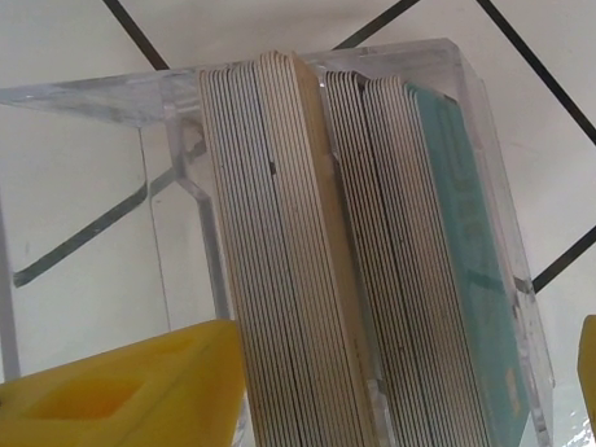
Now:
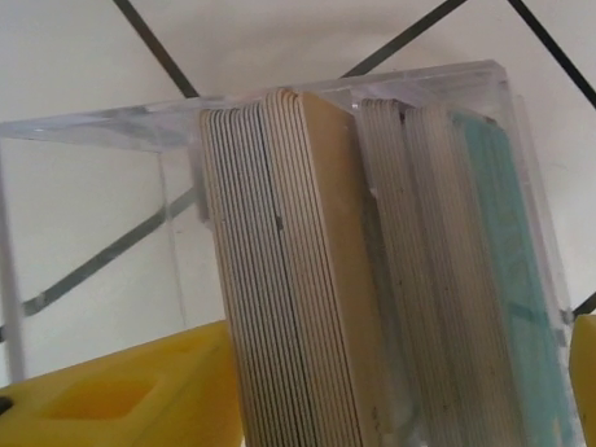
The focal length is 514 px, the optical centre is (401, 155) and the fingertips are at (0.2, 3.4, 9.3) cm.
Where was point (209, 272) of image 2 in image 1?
[187, 241]
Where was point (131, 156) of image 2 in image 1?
[114, 130]
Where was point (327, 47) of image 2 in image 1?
[299, 32]
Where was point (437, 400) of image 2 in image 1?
[396, 356]
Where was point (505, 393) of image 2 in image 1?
[460, 350]
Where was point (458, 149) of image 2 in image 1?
[412, 117]
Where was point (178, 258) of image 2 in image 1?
[158, 229]
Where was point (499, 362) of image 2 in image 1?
[453, 321]
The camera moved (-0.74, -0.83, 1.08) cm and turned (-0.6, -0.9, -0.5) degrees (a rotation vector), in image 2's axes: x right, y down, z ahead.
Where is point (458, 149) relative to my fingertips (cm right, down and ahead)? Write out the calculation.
Same point in image 1: (412, 117)
Lens distortion: small
Without the rotation = (412, 117) rotated by (0.6, 0.9, 0.5) degrees = (420, 112)
Shift in x = 420 - 458 = -38 px
Pixels from centre = 420 - 401 = 19 px
Depth = (focal length * move right - pixels from centre * move ahead) / shift = (514 * (-0.74) - 19 * 1.08) / (-38) = (-380.36 - 20.52) / (-38) = -400.88 / (-38) = 10.5 cm
Right of the camera = (x - centre x) * depth / focal length = (458 - 401) * 10.5 / 514 = 1.2 cm
Down from the camera = (y - centre y) * depth / focal length = (149 - 155) * 10.5 / 514 = -0.1 cm
Offset = (right, down, depth) - fingertips = (1.2, -0.1, 10.5) - (0.2, 3.4, 9.3) = (1.0, -3.5, 1.2) cm
Between the fingers? no
